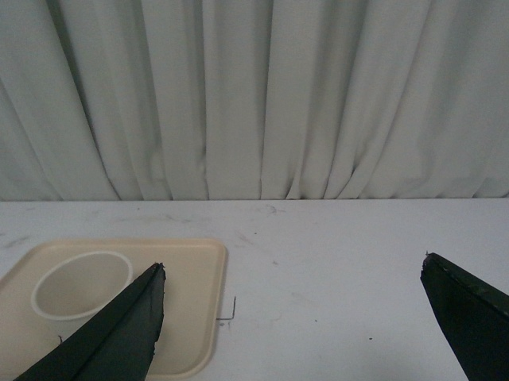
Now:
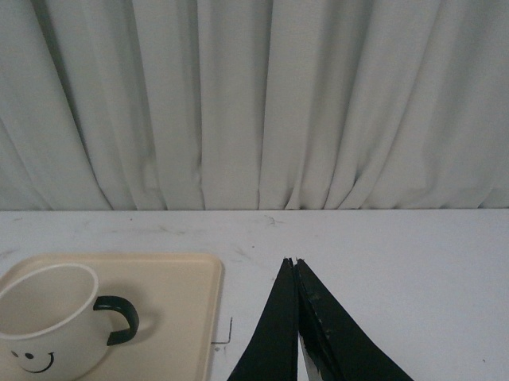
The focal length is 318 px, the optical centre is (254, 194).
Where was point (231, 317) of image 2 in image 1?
[235, 297]
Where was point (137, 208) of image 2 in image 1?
[144, 198]
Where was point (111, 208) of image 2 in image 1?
[119, 198]
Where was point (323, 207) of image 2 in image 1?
[322, 197]
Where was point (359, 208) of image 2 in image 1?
[358, 197]
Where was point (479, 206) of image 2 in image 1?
[473, 196]
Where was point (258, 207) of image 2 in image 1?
[260, 197]
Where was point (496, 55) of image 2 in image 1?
[486, 48]
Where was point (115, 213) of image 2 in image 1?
[123, 203]
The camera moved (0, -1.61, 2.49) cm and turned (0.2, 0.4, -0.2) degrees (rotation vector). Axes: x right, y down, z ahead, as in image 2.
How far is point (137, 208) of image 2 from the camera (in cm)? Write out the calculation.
Match in image 1: (144, 198)
Lens distortion: small
Corrected for the turn = (144, 198) rotated by (-0.2, -0.4, 0.2) degrees = (141, 199)
Disparity in y = 199 - 208 = -9 px, too small to triangulate
Depth by eye ≈ 59.3 cm
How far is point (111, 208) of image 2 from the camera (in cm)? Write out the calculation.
Match in image 1: (119, 198)
Lens distortion: small
Corrected for the turn = (119, 198) rotated by (-0.2, -0.4, 0.2) degrees = (116, 199)
Disparity in y = 199 - 208 = -9 px, too small to triangulate
Depth by eye ≈ 60.0 cm
